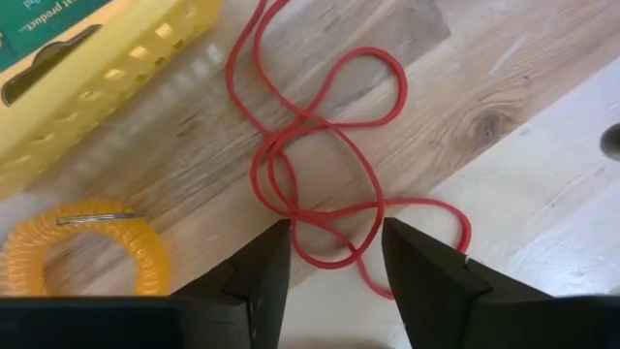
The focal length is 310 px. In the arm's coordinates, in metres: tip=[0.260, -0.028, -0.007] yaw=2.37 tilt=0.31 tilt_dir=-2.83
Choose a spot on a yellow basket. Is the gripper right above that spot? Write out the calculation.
Yellow basket: pixel (104, 72)
Spot straight below the gripper: (338, 229)
Gap right in the image ≈ -0.064 m
Gap up in the image ≈ 0.047 m
Image right, in the arm's axes = (cos(yaw), sin(yaw)) = (cos(2.37), sin(2.37)) = (-0.717, 0.697)
Image up, in the arm's axes = (-sin(yaw), cos(yaw)) = (-0.697, -0.717)
Move = gap right · image right + gap up · image up = -0.064 · (-0.717, 0.697) + 0.047 · (-0.697, -0.717) = (0.013, -0.078) m
Goal = tip + move = (0.260, -0.028) + (0.013, -0.078) = (0.273, -0.106) m
Length of the move = √(0.013² + (-0.078)²) = 0.079 m
Lined up (within 0.02 m)? 0.079 ≥ 0.02, so no
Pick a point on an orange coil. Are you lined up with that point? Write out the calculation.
Orange coil: pixel (40, 233)
Spot straight below the gripper: (338, 229)
Gap right in the image ≈ -0.095 m
Gap up in the image ≈ 0.003 m
Image right, in the arm's axes = (cos(yaw), sin(yaw)) = (cos(2.37), sin(2.37)) = (-0.717, 0.697)
Image up, in the arm's axes = (-sin(yaw), cos(yaw)) = (-0.697, -0.717)
Move = gap right · image right + gap up · image up = -0.095 · (-0.717, 0.697) + 0.003 · (-0.697, -0.717) = (0.066, -0.068) m
Goal = tip + move = (0.260, -0.028) + (0.066, -0.068) = (0.326, -0.096) m
Length of the move = √(0.066² + (-0.068)²) = 0.095 m
Lined up (within 0.02 m)? 0.095 ≥ 0.02, so no
